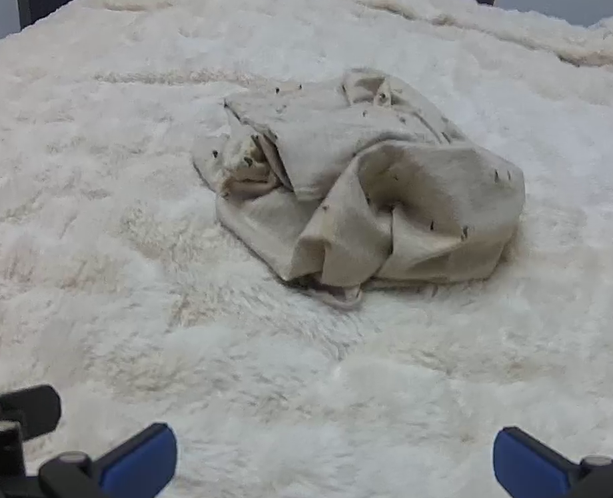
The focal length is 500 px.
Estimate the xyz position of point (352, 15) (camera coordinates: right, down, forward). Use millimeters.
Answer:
(96, -532, 1028)

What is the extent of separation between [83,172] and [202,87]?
228mm

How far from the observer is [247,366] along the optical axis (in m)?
0.299

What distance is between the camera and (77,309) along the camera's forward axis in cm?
32.2

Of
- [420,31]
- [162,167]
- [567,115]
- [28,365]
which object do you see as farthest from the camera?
[420,31]

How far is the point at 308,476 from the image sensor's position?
244 mm

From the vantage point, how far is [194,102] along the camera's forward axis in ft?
1.929

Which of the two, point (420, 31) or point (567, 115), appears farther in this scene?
point (420, 31)

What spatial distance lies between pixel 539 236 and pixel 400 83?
8.59 inches

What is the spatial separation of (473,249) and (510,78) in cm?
57.7

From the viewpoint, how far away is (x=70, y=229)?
15.39 inches

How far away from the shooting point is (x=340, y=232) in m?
0.330

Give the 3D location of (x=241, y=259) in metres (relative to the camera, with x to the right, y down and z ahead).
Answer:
(-0.049, 0.007, 0.373)

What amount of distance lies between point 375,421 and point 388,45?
77.5cm

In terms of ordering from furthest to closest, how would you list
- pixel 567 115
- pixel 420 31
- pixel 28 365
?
pixel 420 31, pixel 567 115, pixel 28 365

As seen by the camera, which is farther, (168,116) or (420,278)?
(168,116)

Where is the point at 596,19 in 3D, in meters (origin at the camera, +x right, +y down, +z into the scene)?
(1.280, -1.107, 1.808)

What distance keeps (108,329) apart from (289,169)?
17.0cm

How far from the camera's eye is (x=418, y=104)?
1.597ft

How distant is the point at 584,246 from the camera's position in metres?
0.422

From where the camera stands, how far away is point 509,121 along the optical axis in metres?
0.633

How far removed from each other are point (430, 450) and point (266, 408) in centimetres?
9.9
